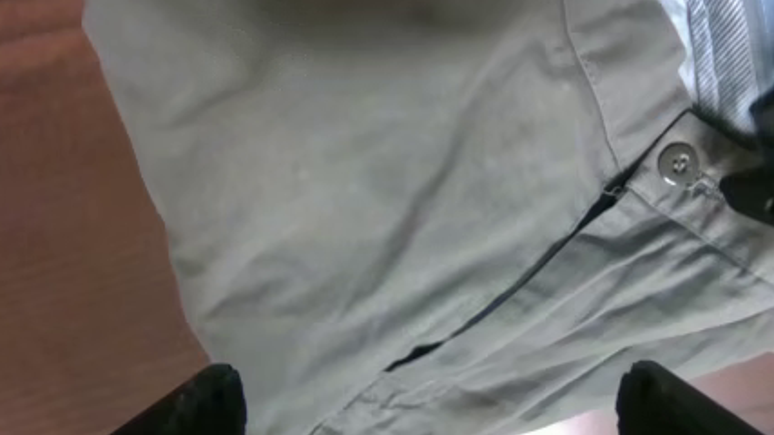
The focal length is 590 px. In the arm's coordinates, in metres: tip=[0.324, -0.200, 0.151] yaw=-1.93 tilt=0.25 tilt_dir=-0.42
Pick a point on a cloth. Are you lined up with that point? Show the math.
Cloth: at (383, 37)
Going straight down, the gripper lands at: (426, 219)
Gap right in the image ≈ -0.014 m
Gap up in the image ≈ 0.060 m
Image right, in the arm's axes = (cos(yaw), sin(yaw)) = (cos(-1.93), sin(-1.93)) = (-0.352, -0.936)
Image up, in the arm's axes = (-sin(yaw), cos(yaw)) = (0.936, -0.352)
Move = gap right × image right + gap up × image up = -0.014 × (-0.352, -0.936) + 0.060 × (0.936, -0.352) = (0.061, -0.008) m
Target = tip + move = (0.324, -0.200) + (0.061, -0.008) = (0.385, -0.208) m
Distance to move = √(0.061² + (-0.008)²) = 0.062 m
Lined up (within 0.02 m)? 0.062 ≥ 0.02, so no
